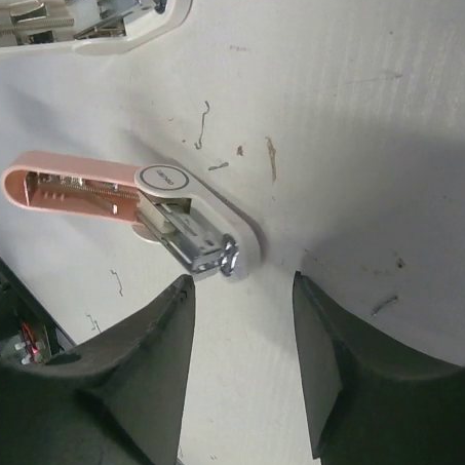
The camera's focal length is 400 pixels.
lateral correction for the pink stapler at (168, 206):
32 millimetres to the left
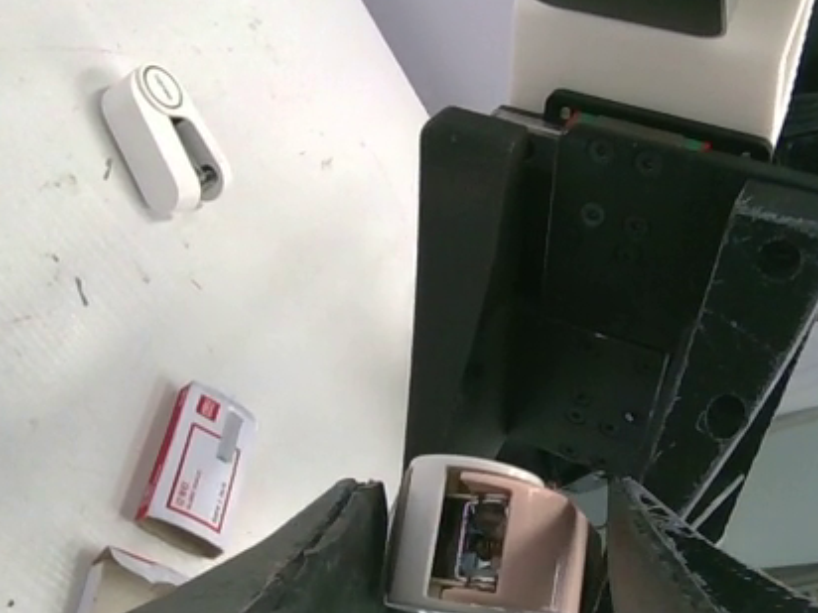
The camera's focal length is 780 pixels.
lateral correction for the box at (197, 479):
124 millimetres to the left
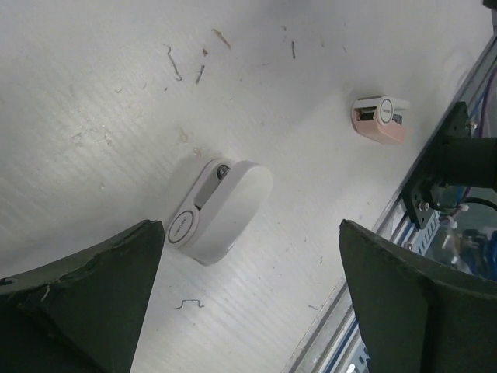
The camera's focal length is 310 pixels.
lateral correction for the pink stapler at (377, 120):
109 millimetres to the right
